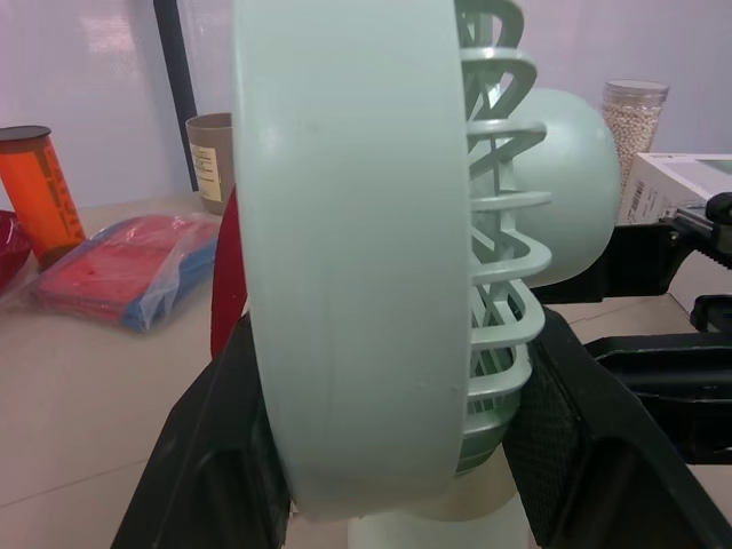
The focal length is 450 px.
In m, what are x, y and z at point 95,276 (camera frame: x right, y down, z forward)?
(-0.213, 0.003, 0.352)

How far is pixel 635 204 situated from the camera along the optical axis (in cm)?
43.5

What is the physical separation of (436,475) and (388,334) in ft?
0.076

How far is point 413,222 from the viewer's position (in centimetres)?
5.4

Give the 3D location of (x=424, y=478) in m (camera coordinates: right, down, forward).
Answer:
(0.008, 0.029, 0.062)

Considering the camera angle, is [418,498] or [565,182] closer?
[418,498]

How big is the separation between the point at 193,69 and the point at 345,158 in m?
0.652

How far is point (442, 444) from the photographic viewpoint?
60 mm

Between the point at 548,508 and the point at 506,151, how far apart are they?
0.171 feet

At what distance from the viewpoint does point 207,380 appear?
7.0 cm

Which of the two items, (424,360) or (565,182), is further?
(565,182)

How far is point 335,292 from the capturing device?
5.4 cm

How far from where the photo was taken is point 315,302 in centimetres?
5.5

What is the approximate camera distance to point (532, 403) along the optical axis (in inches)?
2.67

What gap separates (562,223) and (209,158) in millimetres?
427

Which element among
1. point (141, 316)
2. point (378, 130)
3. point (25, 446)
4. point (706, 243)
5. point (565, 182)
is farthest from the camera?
point (141, 316)

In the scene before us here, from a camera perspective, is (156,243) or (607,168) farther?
(156,243)

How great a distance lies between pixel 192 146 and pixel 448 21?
0.461 metres

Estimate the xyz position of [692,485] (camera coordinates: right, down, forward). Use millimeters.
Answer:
(41, 27, 57)

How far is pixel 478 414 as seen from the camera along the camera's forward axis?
0.223 feet

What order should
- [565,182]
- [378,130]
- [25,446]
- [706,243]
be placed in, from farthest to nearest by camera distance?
[25,446] > [706,243] > [565,182] > [378,130]

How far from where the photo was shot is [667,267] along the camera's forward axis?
132 millimetres

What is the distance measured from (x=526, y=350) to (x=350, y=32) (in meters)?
0.051
